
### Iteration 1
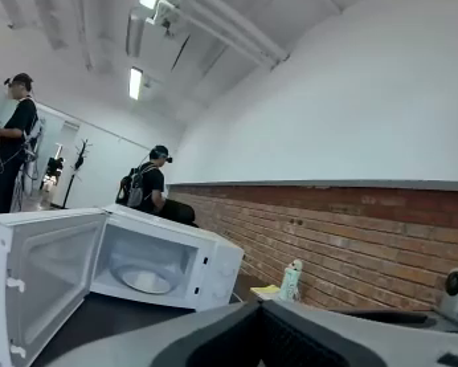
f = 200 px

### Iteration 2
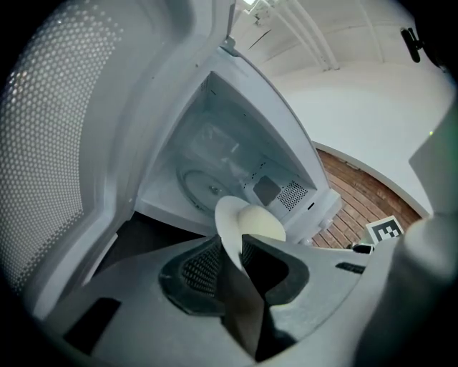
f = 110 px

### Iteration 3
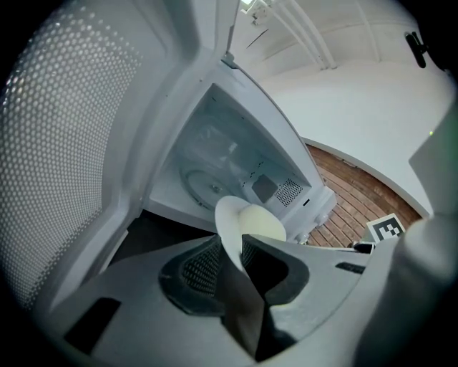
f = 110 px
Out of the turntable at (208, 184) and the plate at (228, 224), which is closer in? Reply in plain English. The turntable at (208, 184) and the plate at (228, 224) differ in depth, and the closer of them is the plate.
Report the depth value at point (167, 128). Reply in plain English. Measured from the camera, point (167, 128) is 0.09 m away.
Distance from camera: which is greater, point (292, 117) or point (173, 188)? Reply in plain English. Comparing point (173, 188) and point (292, 117), the more distant object is point (292, 117).
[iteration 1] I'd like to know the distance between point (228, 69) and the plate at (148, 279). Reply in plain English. In the real scene, point (228, 69) and the plate at (148, 279) are separated by 2.93 m, point to point.
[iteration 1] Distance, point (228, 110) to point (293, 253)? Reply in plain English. Point (228, 110) and point (293, 253) are 2.17 m apart.
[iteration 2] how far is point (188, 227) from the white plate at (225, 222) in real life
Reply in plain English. The distance of the white plate at (225, 222) from point (188, 227) is about 0.09 m.
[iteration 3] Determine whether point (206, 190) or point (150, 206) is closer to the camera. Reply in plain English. Measured from the camera, the closer of point (206, 190) and point (150, 206) is point (150, 206).
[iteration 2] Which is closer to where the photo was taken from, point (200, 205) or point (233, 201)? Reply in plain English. Of point (200, 205) and point (233, 201), the camera is closer to point (233, 201).
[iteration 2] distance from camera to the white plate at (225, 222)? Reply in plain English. The camera is separated from the white plate at (225, 222) by 0.12 m.
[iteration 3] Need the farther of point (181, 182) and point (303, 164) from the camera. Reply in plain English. Looking at point (181, 182) and point (303, 164), the one further back is point (181, 182).
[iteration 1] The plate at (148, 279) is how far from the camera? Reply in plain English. The depth at the plate at (148, 279) is 0.56 m.
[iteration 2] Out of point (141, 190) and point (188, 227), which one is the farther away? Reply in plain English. From the camera's viewpoint, the farther of point (141, 190) and point (188, 227) is point (188, 227).
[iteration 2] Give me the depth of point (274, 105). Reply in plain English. The photo places point (274, 105) at a depth of 0.10 m.
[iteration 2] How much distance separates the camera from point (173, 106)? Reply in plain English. Seen from the camera, point (173, 106) lies at a depth of 0.08 m.
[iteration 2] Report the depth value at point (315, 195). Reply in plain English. Point (315, 195) sits 0.21 m from the camera.
